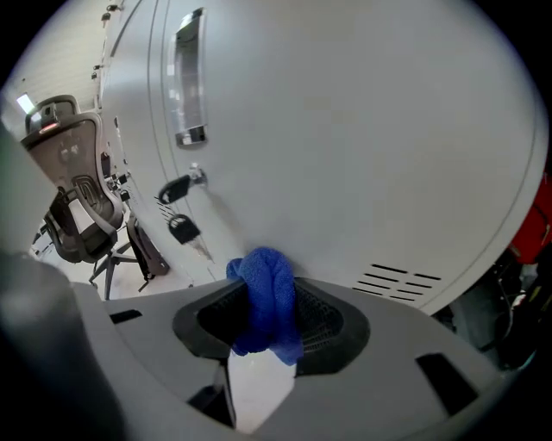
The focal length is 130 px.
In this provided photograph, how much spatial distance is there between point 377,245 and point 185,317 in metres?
0.107

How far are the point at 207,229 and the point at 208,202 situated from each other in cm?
4.1

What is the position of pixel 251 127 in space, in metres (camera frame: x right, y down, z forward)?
(-0.013, -0.048, 0.060)

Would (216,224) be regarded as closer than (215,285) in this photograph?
No

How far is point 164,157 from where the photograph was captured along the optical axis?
0.343 ft

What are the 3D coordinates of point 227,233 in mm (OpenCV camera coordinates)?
(-47, 16, 121)

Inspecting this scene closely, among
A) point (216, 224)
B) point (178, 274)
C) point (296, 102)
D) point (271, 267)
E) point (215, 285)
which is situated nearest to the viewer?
point (296, 102)

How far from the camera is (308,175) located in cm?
6.3

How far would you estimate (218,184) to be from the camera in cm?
9.2

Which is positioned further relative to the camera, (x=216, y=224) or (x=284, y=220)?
(x=216, y=224)

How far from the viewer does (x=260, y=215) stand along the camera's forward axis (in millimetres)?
90

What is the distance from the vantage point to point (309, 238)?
0.274 feet

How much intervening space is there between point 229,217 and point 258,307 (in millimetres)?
73

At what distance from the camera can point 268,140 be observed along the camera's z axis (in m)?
0.061

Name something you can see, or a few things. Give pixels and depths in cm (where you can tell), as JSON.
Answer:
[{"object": "cloth", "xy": [266, 297], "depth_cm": 8.1}, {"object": "handle", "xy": [190, 77]}, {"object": "hanging keys", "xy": [181, 228]}, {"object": "door panel", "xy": [363, 155], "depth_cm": 4.7}]

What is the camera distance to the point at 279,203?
79 mm

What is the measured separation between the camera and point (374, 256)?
69 mm

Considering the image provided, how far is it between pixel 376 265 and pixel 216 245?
0.521 ft
